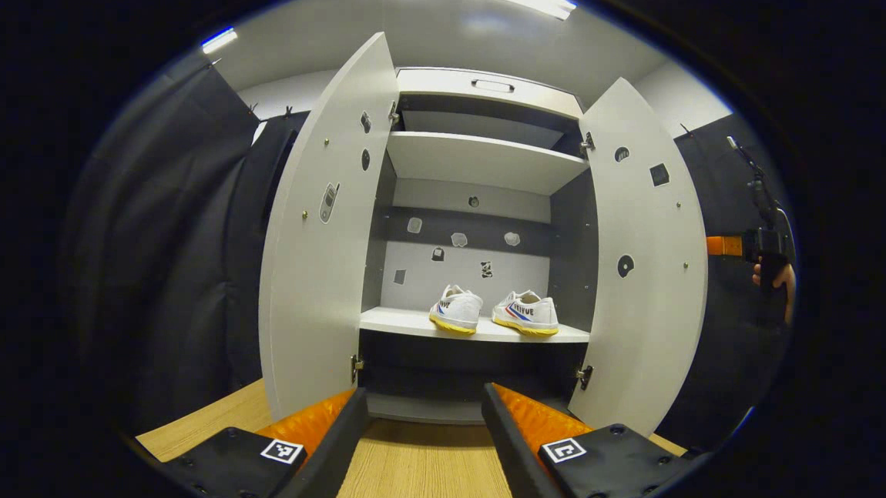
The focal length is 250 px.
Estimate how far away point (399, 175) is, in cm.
71.3
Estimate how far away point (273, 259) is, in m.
0.172
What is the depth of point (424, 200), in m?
0.717
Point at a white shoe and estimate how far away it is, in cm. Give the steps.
Position in the image: (454, 313)
Edges: (436, 303), (479, 315)
Apparent size = sqrt((479 - 436)**2 + (315 - 303)**2) = 45 px
Physical size ~ 7.7 cm
Distance from the camera = focal length * physical size / apparent size = 250 * 7.7 / 45 = 42.8 cm
